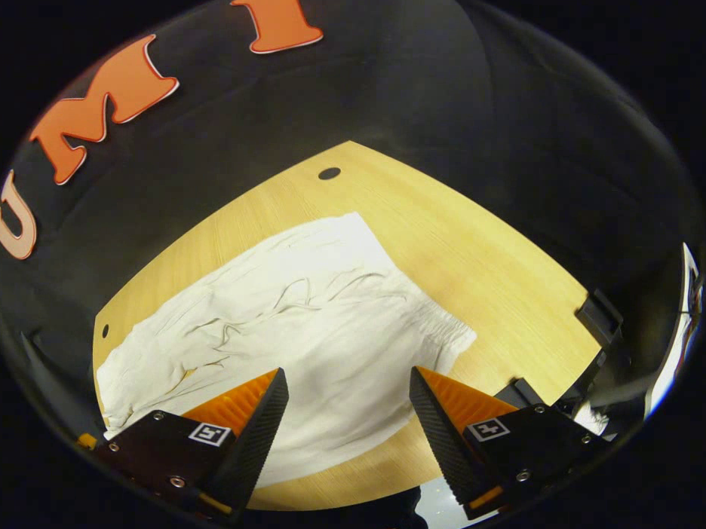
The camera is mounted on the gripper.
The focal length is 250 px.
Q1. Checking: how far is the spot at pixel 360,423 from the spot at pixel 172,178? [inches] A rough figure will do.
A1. Straight line: 23 in.

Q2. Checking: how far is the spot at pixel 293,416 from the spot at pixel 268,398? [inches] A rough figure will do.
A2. Straight line: 7 in.

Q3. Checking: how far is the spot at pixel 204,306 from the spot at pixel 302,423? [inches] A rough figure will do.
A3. Straight line: 11 in.

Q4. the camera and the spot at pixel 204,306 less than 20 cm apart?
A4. no

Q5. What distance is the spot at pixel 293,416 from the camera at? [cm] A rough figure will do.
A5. It's about 23 cm away.

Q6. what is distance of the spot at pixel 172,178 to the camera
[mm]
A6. 377 mm or so.

